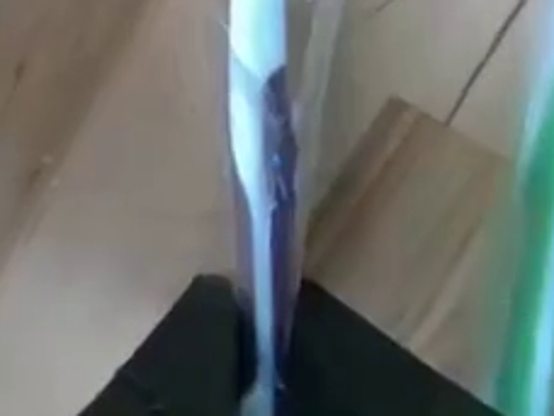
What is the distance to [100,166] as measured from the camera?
0.322ft

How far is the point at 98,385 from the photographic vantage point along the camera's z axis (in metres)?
0.111

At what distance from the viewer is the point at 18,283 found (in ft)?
0.336

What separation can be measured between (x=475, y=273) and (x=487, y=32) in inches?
1.33

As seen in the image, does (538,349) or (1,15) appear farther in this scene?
(538,349)

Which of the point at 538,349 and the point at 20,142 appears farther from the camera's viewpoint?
the point at 538,349

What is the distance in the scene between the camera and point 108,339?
10.8cm

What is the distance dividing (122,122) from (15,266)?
24 millimetres

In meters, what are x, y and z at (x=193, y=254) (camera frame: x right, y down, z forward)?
(-0.012, 0.006, 0.105)

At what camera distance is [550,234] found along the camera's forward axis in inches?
4.47

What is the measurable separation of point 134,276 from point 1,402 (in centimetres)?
2.8

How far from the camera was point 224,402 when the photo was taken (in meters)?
0.071

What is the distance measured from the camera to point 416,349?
0.118 metres

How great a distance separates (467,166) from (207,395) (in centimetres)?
5.3

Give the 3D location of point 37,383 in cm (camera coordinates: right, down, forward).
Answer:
(-3.4, 2.5, 10.9)

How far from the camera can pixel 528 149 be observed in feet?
0.354

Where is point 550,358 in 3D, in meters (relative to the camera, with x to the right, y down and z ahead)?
(0.039, 0.022, 0.122)

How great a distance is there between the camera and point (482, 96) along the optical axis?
0.104 metres

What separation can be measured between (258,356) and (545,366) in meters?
0.047
